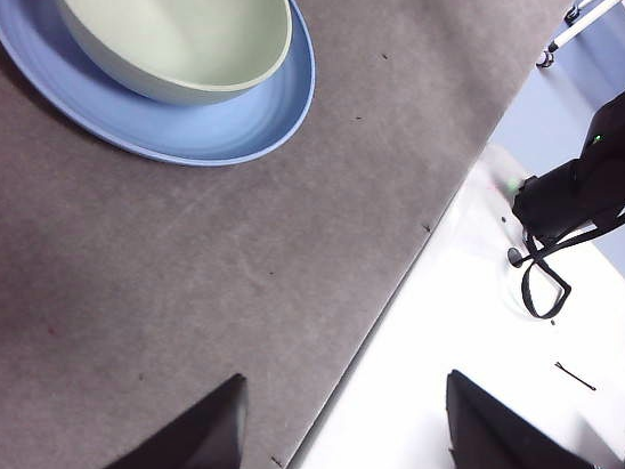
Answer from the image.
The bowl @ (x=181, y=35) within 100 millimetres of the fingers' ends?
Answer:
No
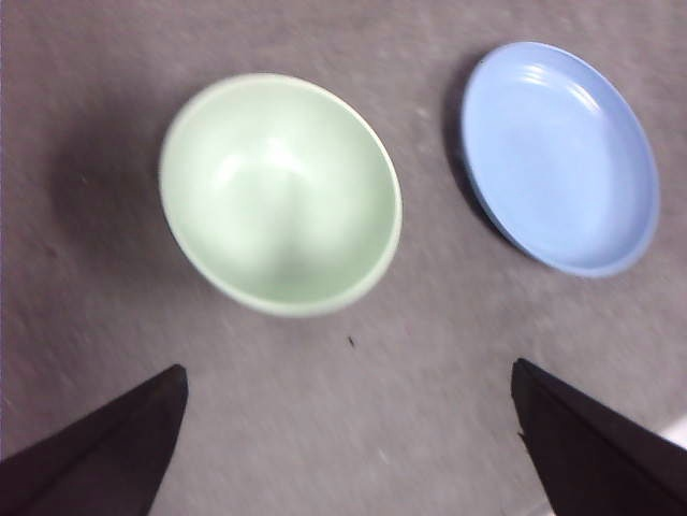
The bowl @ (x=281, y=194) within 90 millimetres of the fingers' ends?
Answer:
No
